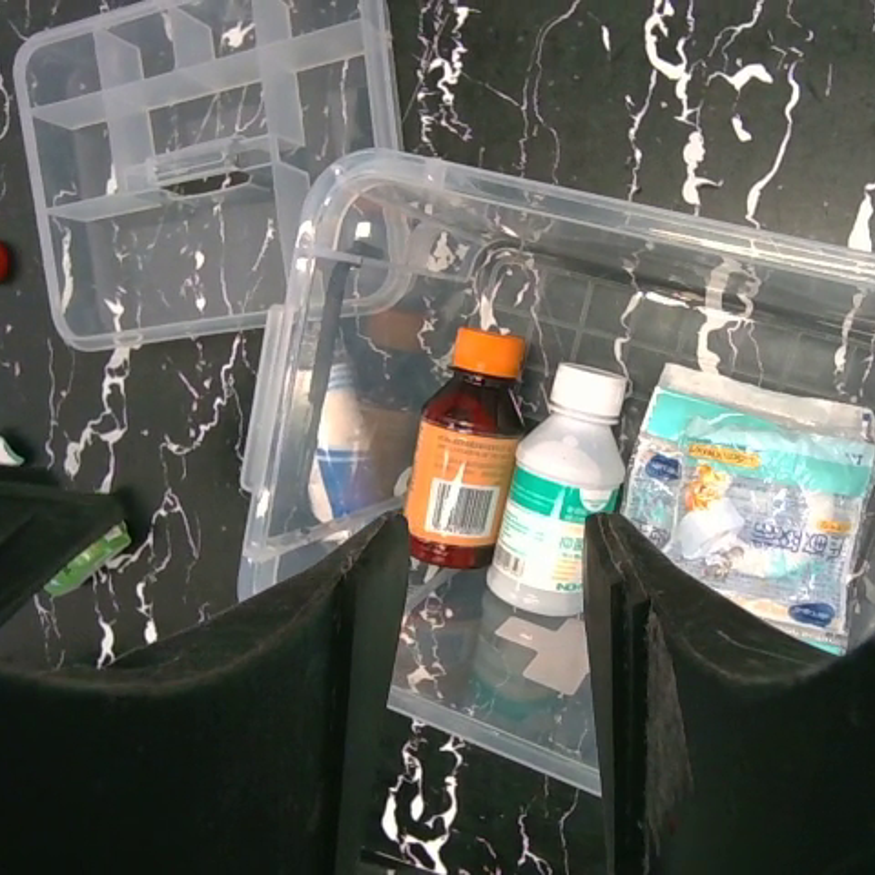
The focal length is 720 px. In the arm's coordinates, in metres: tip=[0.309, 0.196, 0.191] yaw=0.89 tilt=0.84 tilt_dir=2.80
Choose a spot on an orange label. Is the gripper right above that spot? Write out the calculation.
Orange label: at (462, 478)
Going straight down, the gripper lands at: (629, 451)
Gap right in the image ≈ -0.064 m
Gap up in the image ≈ -0.011 m
Image right, in the arm's axes = (cos(yaw), sin(yaw)) = (cos(0.89), sin(0.89)) = (0.629, 0.777)
Image up, in the arm's axes = (-sin(yaw), cos(yaw)) = (-0.777, 0.629)
Move = gap right × image right + gap up × image up = -0.064 × (0.629, 0.777) + (-0.011) × (-0.777, 0.629) = (-0.032, -0.057) m
Target = tip + move = (0.309, 0.196) + (-0.032, -0.057) = (0.277, 0.139) m
Distance to move = √((-0.032)² + (-0.057)²) = 0.065 m
Lined up (within 0.02 m)? 0.065 ≥ 0.02, so no
